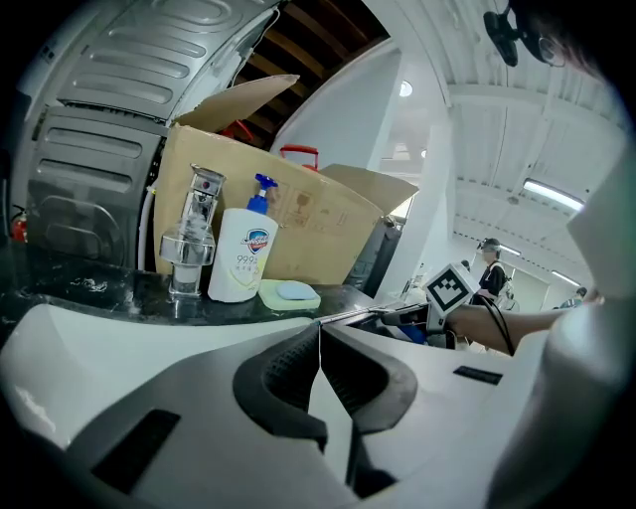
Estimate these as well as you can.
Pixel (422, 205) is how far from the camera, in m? ~1.277 m.
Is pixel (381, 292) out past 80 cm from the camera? Yes.
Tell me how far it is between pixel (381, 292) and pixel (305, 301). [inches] ~54.4 in.
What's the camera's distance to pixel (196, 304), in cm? ~18.1 cm.
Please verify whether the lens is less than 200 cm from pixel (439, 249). No.
